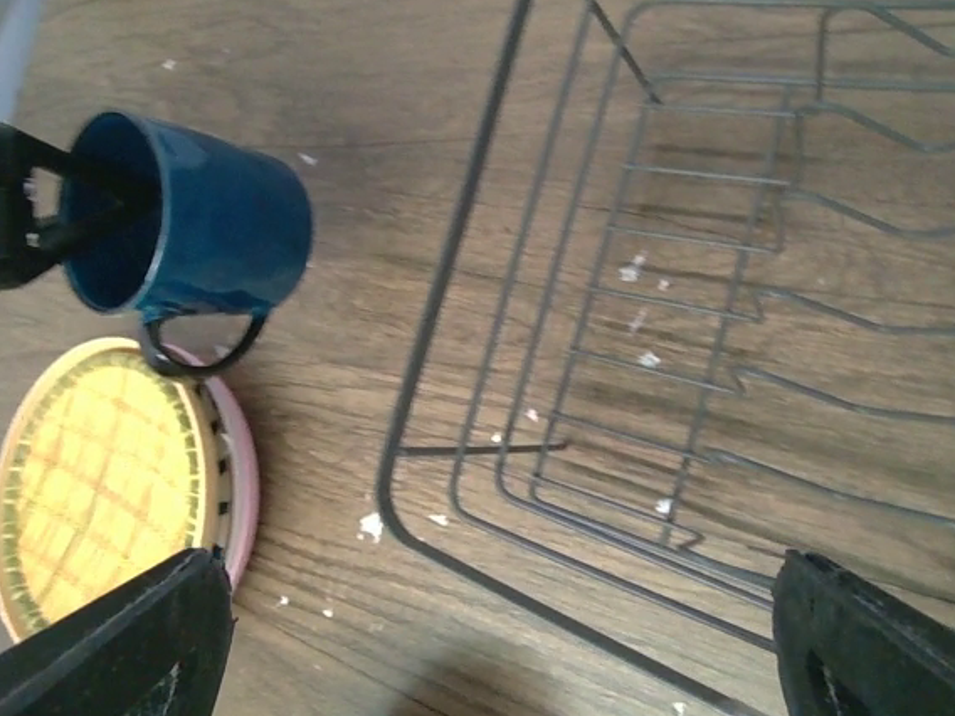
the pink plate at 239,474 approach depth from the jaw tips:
22.9 centimeters
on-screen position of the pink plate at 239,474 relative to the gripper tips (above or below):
above
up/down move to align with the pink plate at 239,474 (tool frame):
down 14.4 centimeters
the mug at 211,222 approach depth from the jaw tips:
20.2 centimeters
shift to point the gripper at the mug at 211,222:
left 12.3 centimeters, then up 0.5 centimeters
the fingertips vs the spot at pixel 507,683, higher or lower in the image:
higher
